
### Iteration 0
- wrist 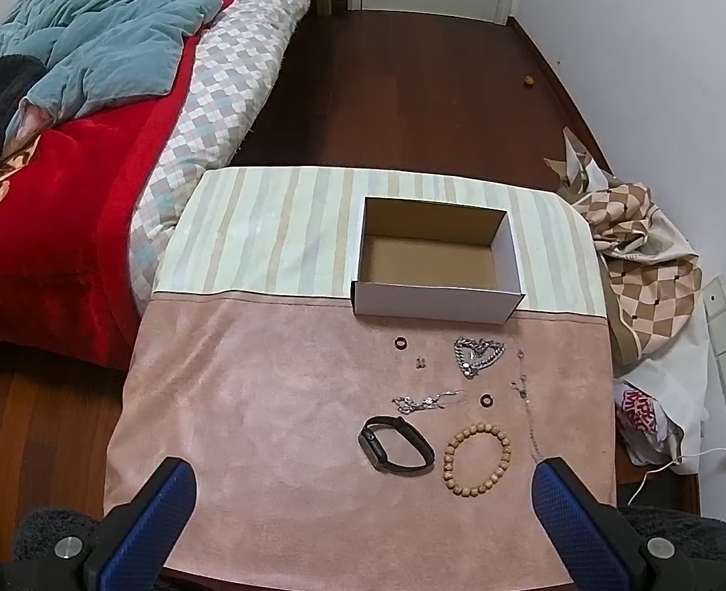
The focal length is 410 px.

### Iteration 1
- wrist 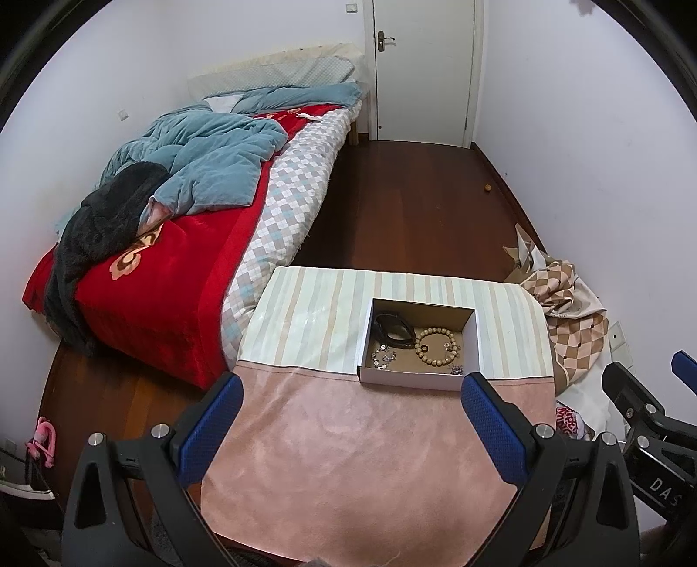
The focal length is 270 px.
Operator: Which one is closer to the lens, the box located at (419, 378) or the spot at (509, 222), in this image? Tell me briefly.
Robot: The box located at (419, 378) is the nearer one.
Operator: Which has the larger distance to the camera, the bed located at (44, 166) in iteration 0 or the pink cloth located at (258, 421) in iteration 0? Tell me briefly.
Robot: The bed is farther.
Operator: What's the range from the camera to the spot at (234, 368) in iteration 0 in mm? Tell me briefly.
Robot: Approximately 423mm.
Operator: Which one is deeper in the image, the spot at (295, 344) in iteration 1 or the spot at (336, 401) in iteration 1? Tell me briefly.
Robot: The spot at (295, 344) in iteration 1 is the farther one.
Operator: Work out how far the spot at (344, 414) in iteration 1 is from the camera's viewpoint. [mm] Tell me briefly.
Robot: 379mm or so.
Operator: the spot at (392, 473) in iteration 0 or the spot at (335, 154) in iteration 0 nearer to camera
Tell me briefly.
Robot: Pretty sure it's the spot at (392, 473) in iteration 0.
